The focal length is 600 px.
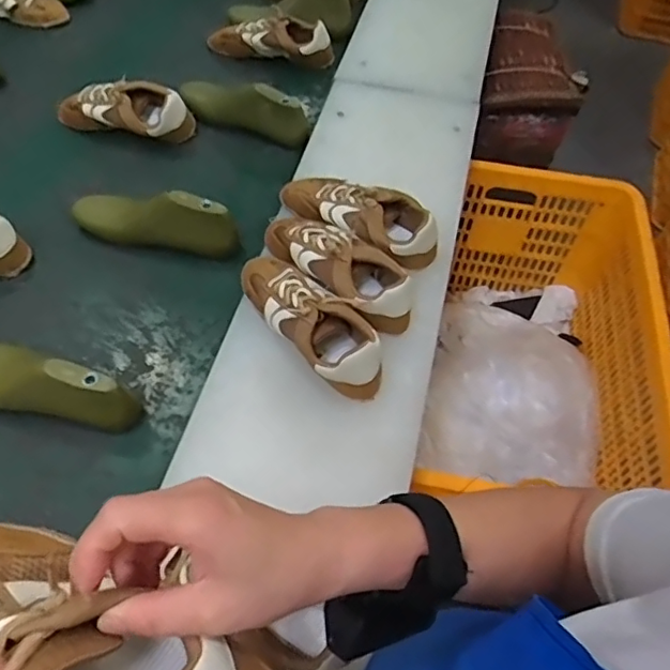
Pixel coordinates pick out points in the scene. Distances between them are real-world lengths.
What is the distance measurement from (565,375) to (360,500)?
0.603 metres

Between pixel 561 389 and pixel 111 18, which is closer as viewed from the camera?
pixel 561 389

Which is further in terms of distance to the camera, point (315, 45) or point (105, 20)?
point (105, 20)

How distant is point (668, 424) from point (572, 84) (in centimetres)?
83.5

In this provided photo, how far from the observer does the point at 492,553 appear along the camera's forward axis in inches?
13.49

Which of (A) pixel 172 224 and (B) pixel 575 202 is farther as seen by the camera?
(B) pixel 575 202

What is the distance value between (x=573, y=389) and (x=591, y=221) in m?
0.317

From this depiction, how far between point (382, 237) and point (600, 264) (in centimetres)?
65.9

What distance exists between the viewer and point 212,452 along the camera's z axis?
62.0cm

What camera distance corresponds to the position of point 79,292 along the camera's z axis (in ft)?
2.597

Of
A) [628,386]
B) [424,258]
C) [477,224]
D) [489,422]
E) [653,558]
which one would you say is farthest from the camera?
[477,224]

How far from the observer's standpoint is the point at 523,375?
107.3cm

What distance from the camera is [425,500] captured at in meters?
0.349

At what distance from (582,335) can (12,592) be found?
43.03 inches

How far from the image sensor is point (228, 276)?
0.804 meters

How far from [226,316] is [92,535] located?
20.93 inches

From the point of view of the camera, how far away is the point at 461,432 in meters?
1.041

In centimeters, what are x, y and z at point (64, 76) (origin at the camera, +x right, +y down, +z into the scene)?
(-47.7, -45.6, 105.5)

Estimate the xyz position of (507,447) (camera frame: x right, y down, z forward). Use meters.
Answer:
(0.299, 0.195, 1.034)

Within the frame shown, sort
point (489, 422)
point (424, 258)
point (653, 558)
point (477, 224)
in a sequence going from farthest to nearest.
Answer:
1. point (477, 224)
2. point (489, 422)
3. point (424, 258)
4. point (653, 558)

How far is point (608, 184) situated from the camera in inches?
40.90

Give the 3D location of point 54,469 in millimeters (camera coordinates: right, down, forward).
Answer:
(-312, 149, 664)

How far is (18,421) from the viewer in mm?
682
